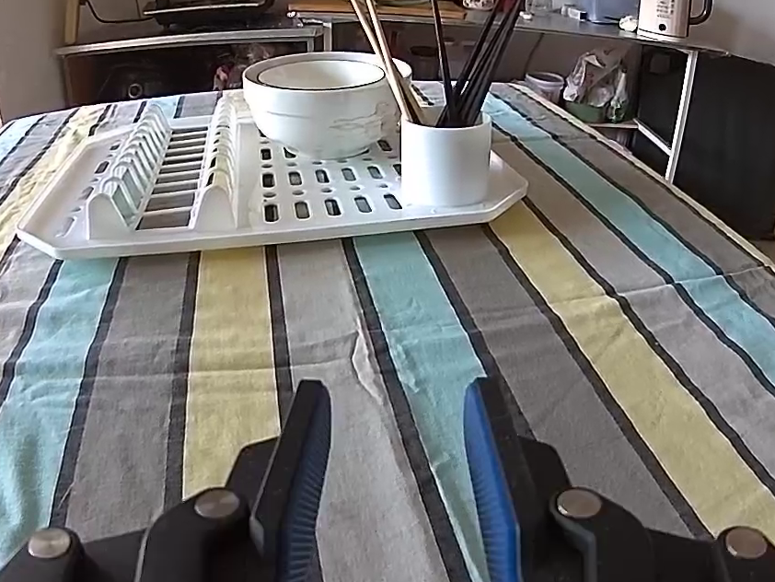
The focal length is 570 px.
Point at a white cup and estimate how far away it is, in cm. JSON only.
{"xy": [445, 162], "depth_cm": 39.6}
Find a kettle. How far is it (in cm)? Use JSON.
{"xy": [665, 8], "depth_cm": 128.4}
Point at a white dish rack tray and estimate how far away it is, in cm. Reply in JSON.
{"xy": [149, 187], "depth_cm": 43.6}
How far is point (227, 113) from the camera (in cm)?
57.5
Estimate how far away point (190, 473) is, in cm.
21.2
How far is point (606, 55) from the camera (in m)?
1.533
